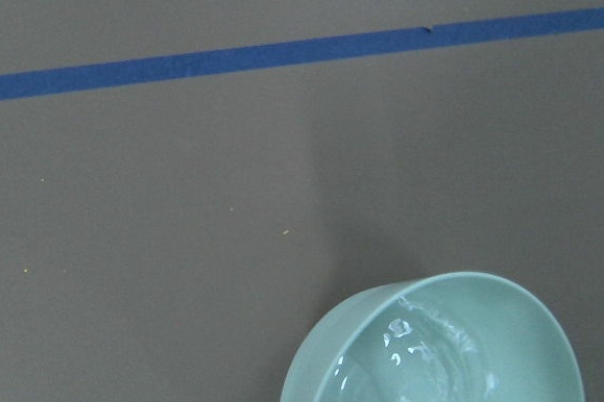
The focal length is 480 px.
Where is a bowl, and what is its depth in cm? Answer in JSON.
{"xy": [454, 361], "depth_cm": 20.9}
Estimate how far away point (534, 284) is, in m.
0.229
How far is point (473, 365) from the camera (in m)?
0.208
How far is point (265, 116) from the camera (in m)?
0.212
